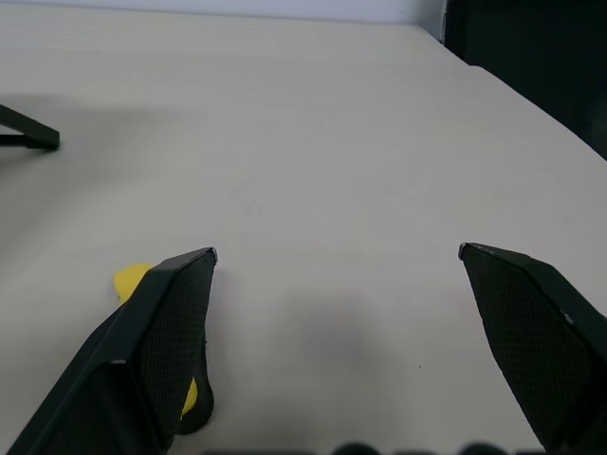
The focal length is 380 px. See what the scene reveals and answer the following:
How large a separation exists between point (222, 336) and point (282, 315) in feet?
0.083

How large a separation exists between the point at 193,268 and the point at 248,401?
0.067m

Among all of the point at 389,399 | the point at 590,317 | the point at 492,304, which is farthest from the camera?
the point at 389,399

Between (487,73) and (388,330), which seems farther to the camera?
(487,73)

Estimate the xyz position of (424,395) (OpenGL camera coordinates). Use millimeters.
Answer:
(43, -59, -129)

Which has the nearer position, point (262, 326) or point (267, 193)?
point (262, 326)

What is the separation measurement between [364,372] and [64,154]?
0.740 ft

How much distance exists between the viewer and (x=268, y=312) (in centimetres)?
15.5

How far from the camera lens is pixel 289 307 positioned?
157mm

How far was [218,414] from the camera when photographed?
125 mm

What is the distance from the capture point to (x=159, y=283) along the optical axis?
0.240 feet

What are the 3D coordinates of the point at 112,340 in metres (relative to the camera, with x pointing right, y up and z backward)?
(-0.031, -0.019, -0.061)

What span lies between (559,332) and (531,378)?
1.4cm

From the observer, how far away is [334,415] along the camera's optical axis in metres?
0.126

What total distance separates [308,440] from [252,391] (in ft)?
0.083

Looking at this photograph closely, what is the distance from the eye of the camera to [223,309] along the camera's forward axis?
0.509 ft

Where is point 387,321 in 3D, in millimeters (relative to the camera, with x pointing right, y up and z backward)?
(36, -38, -152)

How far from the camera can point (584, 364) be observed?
0.200ft

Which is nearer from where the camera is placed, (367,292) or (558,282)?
(558,282)

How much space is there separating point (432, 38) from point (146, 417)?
649mm

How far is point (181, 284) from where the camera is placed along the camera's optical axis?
0.078 meters

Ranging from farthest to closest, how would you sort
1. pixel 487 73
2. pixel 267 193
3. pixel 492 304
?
1. pixel 487 73
2. pixel 267 193
3. pixel 492 304

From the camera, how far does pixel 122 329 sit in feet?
0.208
